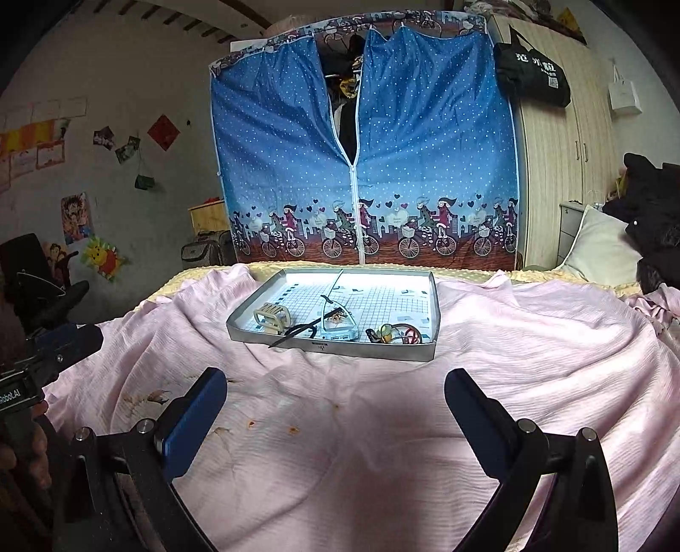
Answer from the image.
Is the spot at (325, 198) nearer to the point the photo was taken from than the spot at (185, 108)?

yes

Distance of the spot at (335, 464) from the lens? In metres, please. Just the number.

0.200

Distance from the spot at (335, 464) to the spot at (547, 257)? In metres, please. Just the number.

1.400

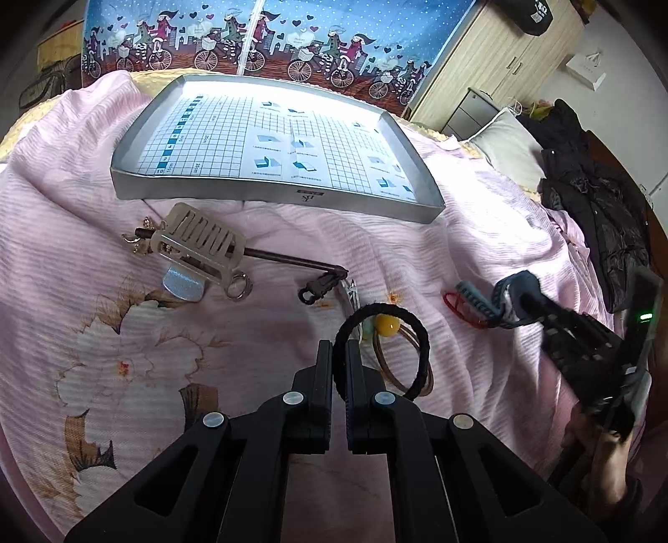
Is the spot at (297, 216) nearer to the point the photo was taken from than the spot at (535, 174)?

yes

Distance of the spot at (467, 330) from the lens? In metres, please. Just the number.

0.223

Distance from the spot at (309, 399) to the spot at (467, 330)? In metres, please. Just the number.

0.202

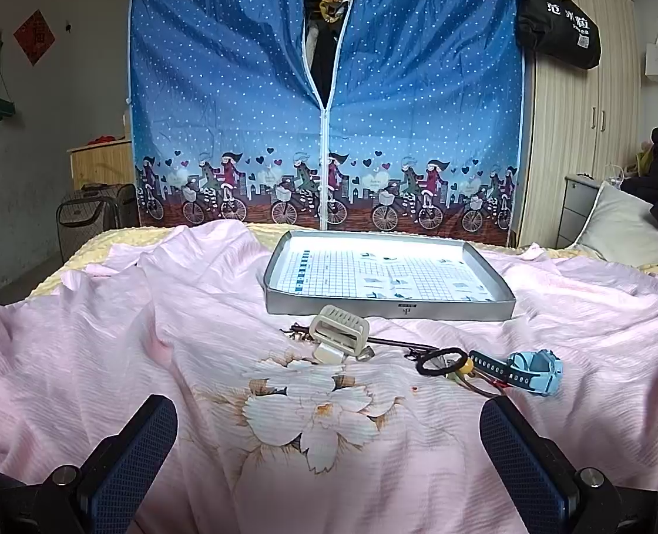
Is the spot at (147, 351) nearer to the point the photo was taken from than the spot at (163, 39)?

yes

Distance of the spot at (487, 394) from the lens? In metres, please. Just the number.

0.289

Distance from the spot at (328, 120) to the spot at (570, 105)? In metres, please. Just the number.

1.048

